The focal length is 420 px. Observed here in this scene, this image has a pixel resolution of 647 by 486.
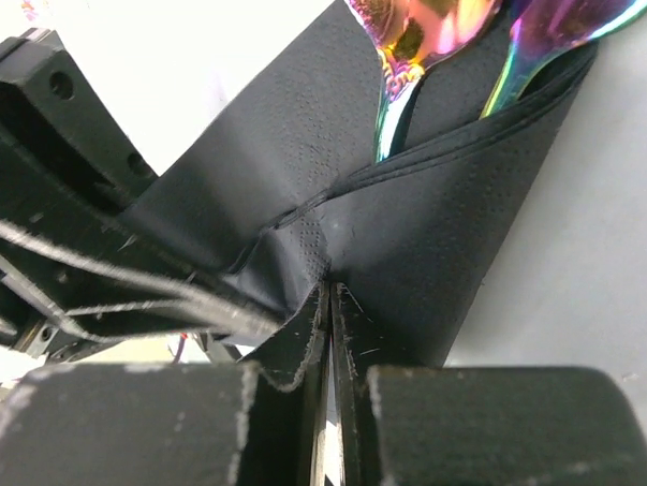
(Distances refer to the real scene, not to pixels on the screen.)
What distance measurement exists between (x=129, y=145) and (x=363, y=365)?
12.1 centimetres

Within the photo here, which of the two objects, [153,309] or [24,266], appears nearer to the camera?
[24,266]

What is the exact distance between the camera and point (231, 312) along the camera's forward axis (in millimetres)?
157

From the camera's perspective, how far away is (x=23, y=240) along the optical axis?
121 mm

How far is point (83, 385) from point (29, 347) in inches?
6.30

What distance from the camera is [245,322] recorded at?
16.1cm

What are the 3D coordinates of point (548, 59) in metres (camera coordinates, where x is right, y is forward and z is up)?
(0.036, 0.065, 0.029)

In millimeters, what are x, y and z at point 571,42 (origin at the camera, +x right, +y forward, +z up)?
(37, 61, 30)

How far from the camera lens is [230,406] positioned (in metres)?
0.033

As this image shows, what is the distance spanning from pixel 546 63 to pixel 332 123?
5.8 centimetres

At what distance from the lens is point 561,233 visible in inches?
2.89

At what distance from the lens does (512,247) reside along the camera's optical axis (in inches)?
3.30

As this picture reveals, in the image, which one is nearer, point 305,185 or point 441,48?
point 441,48

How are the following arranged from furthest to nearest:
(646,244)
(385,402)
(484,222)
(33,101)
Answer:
(33,101) > (484,222) > (646,244) > (385,402)

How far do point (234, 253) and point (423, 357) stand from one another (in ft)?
0.276

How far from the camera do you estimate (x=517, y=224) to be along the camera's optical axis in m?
0.081

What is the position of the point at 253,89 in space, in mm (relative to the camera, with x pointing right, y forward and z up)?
(-22, 132, 48)

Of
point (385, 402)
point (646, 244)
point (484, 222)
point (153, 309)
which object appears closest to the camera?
point (385, 402)

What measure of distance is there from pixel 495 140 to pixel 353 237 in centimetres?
5.5

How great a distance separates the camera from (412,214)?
0.102 m

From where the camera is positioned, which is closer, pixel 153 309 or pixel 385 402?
pixel 385 402

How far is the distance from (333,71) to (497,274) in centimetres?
6.3

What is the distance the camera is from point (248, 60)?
0.137 metres
